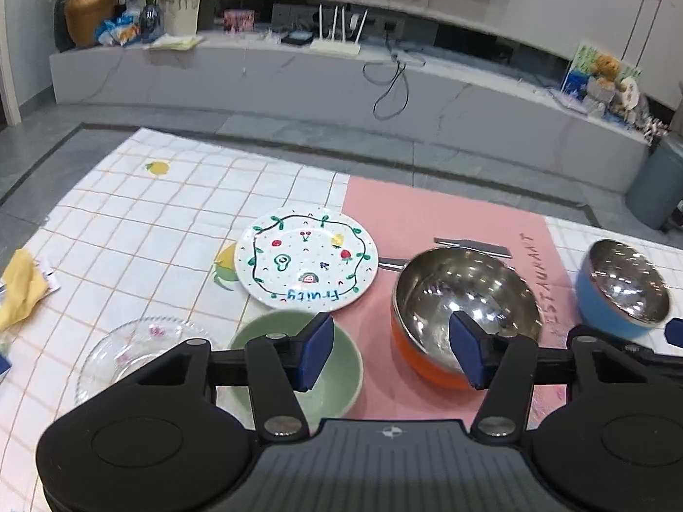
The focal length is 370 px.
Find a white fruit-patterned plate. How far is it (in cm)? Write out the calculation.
Position in the image: (315, 260)
Opposite edges: (234, 258), (377, 262)
Apparent size = sqrt((377 - 234)^2 + (262 - 258)^2) = 143 px
Real size ≈ 14.4 cm
Distance from the camera = focal length * real size / apparent size = 370 * 14.4 / 143 = 37.3 cm
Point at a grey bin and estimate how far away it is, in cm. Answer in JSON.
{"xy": [662, 183], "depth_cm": 126.8}
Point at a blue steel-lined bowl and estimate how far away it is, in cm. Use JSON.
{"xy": [621, 290], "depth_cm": 36.8}
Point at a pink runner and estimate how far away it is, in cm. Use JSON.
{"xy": [402, 218], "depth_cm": 44.6}
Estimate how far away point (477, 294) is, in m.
0.32
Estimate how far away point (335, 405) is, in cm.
23.9
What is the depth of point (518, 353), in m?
0.09
